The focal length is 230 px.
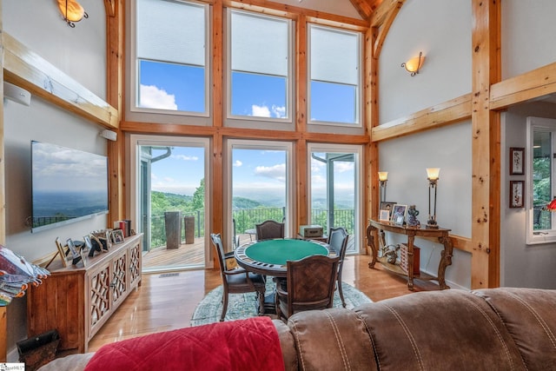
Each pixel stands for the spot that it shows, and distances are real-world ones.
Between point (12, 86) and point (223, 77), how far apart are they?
2.91 meters

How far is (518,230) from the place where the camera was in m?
2.82

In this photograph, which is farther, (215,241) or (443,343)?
(215,241)

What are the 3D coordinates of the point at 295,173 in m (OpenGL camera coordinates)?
(0.35, 0.24, -4.56)

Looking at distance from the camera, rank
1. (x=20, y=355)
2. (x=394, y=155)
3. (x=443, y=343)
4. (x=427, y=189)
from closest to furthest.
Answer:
(x=443, y=343), (x=20, y=355), (x=427, y=189), (x=394, y=155)

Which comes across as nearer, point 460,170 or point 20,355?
point 20,355

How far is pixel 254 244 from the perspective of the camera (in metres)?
2.92

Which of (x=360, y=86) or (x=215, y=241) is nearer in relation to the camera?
(x=215, y=241)

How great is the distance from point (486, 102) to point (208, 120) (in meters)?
4.03

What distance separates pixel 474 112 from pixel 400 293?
100 inches

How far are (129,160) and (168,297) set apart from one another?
2.33 meters

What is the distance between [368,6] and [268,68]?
246cm

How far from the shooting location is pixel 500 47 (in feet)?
9.04

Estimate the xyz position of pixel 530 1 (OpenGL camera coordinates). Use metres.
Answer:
(2.76, 2.01, -2.52)

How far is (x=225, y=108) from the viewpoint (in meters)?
4.25

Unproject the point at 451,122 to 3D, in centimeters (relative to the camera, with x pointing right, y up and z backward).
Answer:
(249, 91, -331)

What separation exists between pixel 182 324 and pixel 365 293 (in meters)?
2.32

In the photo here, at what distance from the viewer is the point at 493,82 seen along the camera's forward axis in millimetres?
2748

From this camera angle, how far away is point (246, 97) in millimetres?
4379

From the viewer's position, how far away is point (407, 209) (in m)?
3.68

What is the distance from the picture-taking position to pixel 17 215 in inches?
79.2

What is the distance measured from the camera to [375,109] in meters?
4.84

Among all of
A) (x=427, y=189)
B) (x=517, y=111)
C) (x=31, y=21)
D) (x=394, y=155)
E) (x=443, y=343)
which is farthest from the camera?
(x=394, y=155)
